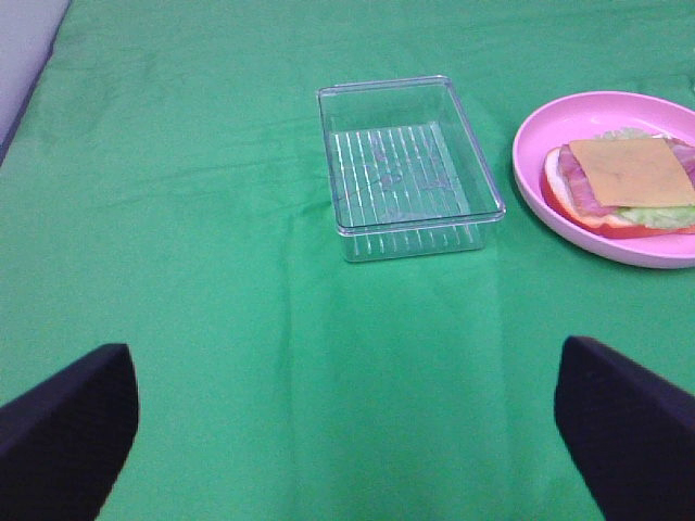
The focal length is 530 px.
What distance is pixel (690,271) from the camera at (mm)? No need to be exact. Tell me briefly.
Close to 436 millimeters.
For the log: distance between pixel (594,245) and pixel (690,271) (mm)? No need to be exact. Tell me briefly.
About 82 millimeters, straight-line.
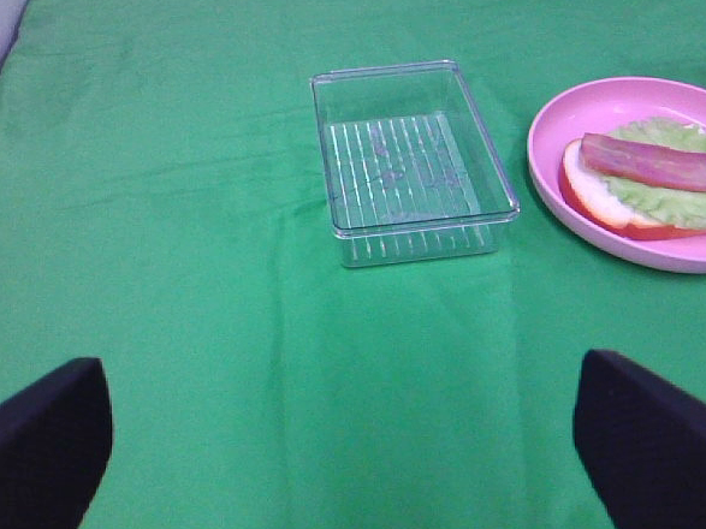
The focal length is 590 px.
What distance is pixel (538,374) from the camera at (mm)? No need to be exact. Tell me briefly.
Close to 395 millimeters.
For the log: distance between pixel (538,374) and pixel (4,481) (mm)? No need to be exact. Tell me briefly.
About 355 millimeters, straight-line.
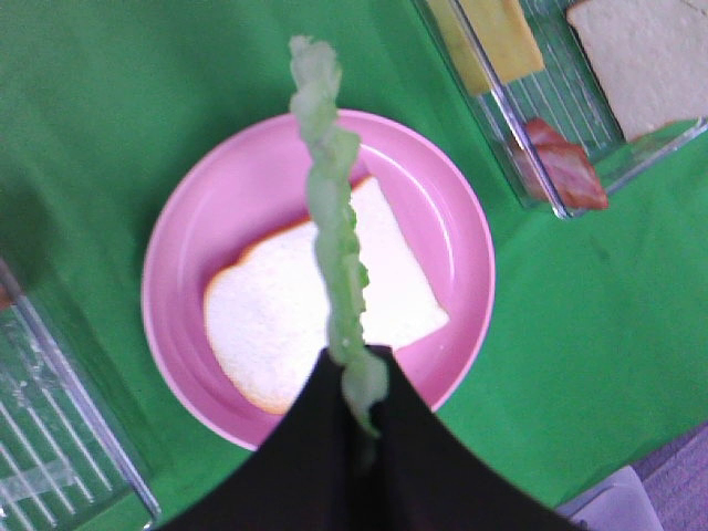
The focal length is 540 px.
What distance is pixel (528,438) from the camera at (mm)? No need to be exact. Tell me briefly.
Close to 393 millimeters.
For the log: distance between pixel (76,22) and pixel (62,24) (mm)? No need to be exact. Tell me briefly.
About 8 millimeters, straight-line.
